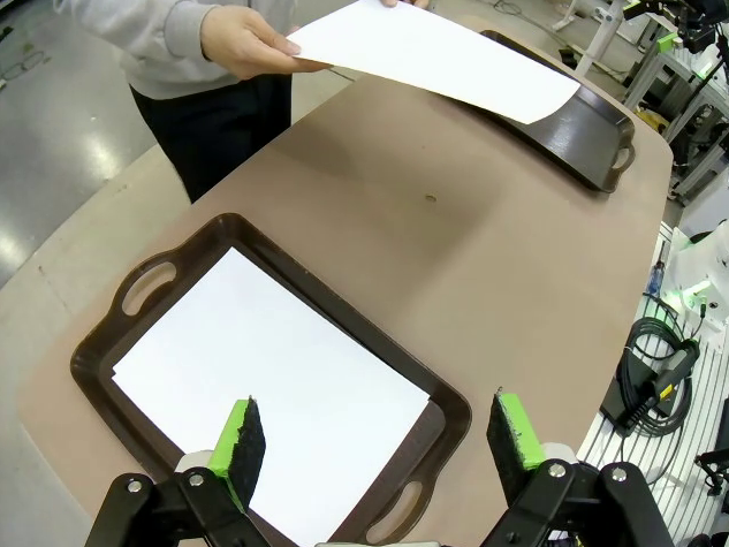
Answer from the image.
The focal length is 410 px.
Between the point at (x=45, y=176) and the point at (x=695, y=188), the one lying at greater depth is the point at (x=695, y=188).
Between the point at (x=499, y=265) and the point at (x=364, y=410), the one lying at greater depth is the point at (x=499, y=265).
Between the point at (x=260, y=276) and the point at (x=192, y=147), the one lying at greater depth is the point at (x=192, y=147).
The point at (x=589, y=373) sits 0.489 m from the camera.
